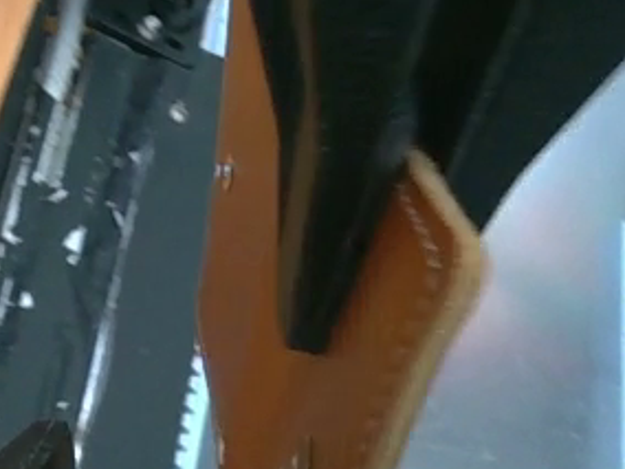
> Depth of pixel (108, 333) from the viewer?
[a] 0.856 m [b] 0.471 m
[b]
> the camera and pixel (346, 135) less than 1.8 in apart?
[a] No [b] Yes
[a]
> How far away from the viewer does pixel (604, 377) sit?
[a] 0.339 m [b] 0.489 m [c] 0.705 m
[c]
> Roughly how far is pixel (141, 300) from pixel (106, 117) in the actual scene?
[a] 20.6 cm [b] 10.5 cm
[b]
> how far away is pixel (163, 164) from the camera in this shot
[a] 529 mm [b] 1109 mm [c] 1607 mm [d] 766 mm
[a]
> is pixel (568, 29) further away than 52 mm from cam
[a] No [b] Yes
[b]
